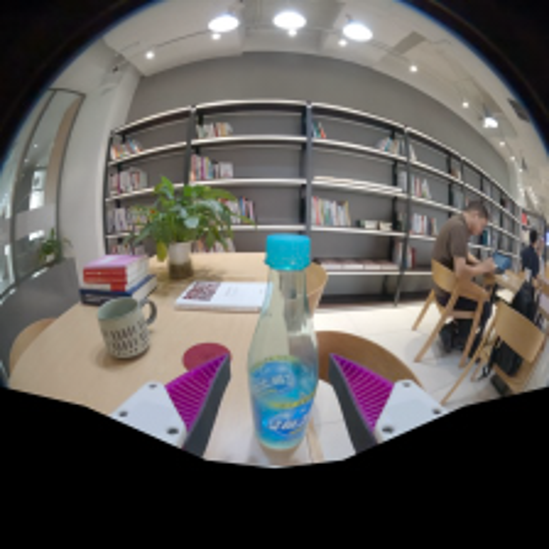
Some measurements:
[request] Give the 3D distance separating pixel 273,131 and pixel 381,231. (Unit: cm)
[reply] 148.3 centimetres.
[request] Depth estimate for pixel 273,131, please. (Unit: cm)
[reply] 183.6 centimetres.
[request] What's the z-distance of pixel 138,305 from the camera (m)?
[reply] 0.328 metres.
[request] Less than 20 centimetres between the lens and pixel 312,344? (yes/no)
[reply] Yes.
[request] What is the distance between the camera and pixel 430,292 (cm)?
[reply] 247.9 centimetres.
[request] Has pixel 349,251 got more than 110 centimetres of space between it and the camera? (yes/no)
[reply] Yes.
